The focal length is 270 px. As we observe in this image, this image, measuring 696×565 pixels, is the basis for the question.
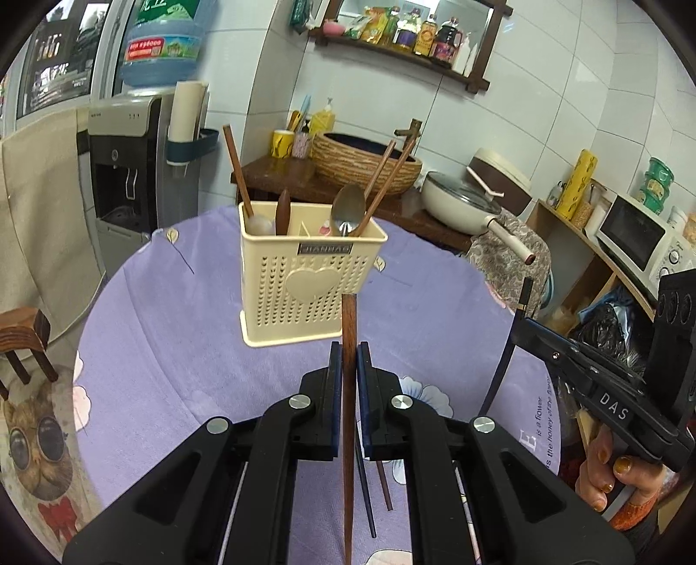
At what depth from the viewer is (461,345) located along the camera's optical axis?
1.277ft

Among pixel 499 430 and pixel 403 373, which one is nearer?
pixel 499 430

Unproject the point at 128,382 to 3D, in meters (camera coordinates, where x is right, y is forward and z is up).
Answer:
(-0.240, 0.203, -0.111)

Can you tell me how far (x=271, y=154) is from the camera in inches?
38.05

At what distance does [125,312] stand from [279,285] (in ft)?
0.76

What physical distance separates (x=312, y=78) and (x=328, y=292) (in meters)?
1.08

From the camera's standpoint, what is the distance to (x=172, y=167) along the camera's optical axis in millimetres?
611

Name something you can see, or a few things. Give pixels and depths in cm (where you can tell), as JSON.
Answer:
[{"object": "water dispenser", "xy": [130, 166]}, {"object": "brown wooden chopstick", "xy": [349, 322], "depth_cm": 11.9}, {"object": "microwave", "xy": [637, 238]}, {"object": "cream utensil holder", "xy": [305, 287], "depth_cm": 26.8}, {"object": "purple tablecloth", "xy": [183, 347], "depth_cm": 26.6}, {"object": "wooden stool", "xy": [22, 343]}]

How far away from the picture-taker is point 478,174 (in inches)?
35.37

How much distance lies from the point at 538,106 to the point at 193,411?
5.014 feet

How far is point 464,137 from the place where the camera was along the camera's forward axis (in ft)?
3.23

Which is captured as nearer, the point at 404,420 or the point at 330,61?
the point at 404,420

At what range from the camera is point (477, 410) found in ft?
0.98

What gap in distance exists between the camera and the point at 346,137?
941 millimetres

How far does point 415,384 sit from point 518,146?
4.004 feet

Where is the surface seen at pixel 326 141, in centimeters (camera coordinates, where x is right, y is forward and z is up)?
(-6.4, 73.1, 42.0)

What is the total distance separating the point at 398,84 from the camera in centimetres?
88.6

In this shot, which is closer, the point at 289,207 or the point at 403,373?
the point at 289,207
